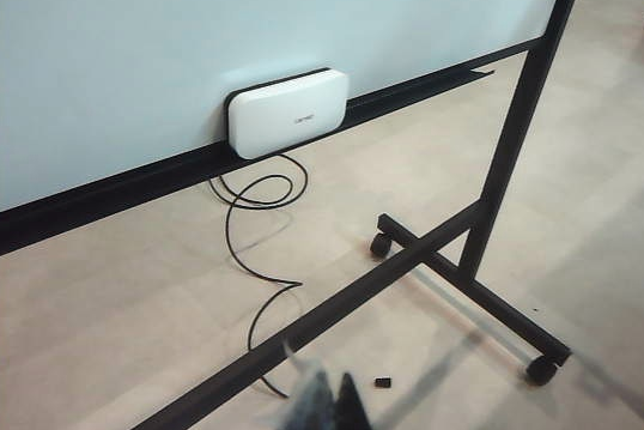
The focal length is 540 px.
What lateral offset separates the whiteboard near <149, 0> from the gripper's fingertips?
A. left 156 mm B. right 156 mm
A
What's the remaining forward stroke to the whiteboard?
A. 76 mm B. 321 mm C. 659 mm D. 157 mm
B
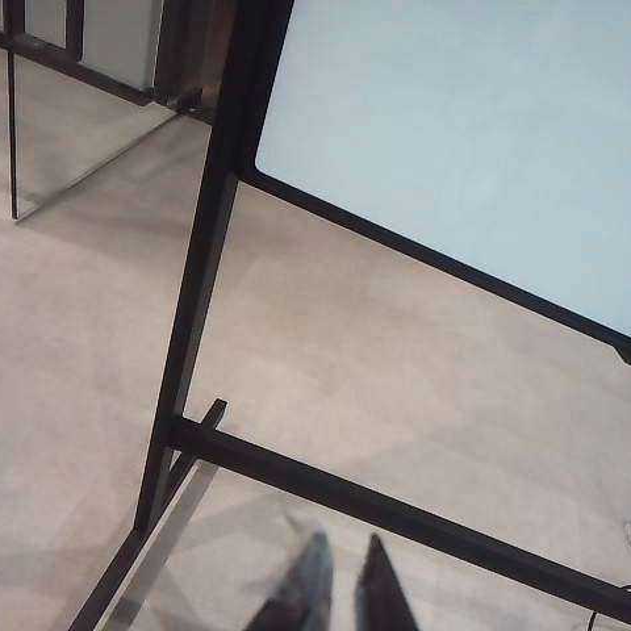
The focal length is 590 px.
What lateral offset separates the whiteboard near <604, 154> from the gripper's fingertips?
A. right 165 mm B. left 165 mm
A
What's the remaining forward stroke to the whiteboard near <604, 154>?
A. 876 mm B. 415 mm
B
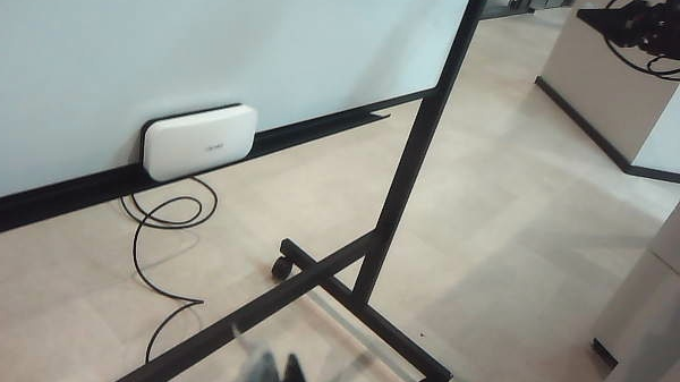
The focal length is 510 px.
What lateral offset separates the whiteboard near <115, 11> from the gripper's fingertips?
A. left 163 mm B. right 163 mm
A
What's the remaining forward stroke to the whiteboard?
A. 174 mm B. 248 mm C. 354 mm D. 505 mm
C
